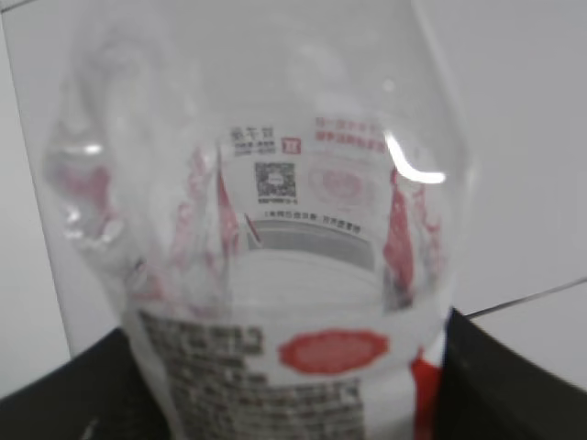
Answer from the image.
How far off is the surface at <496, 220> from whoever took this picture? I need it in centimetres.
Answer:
About 28.6 cm.
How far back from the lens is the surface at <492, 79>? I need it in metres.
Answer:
About 0.303 m.
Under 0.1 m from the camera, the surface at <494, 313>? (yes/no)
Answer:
No.
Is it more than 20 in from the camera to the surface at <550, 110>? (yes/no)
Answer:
No.
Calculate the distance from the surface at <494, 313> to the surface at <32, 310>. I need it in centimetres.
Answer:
About 30.8 cm.
